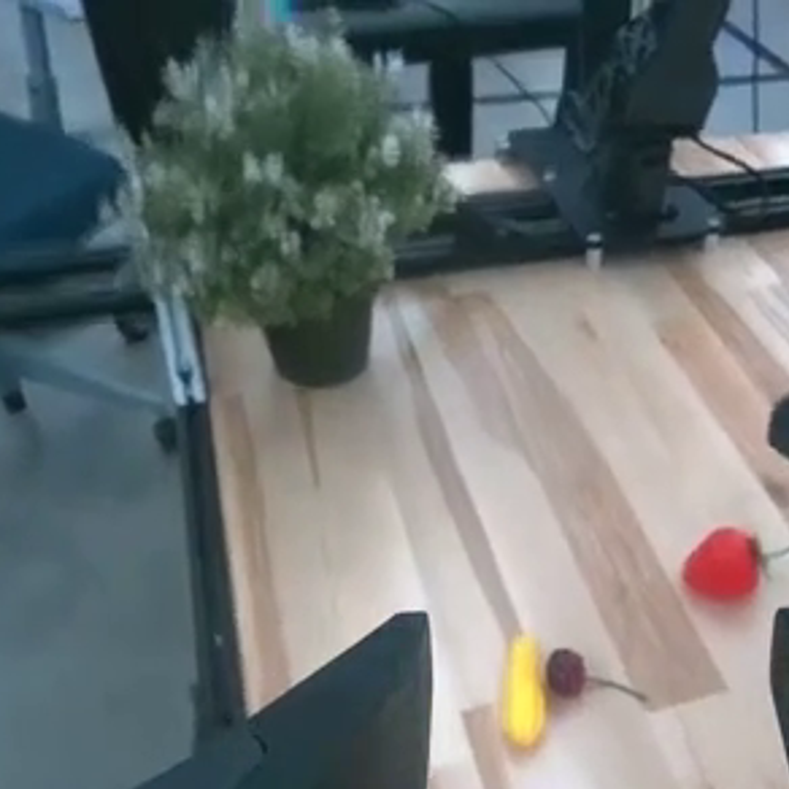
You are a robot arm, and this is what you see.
Tell me the width of the leafy green plant located at <287, 176> in the real world.

16.7 cm

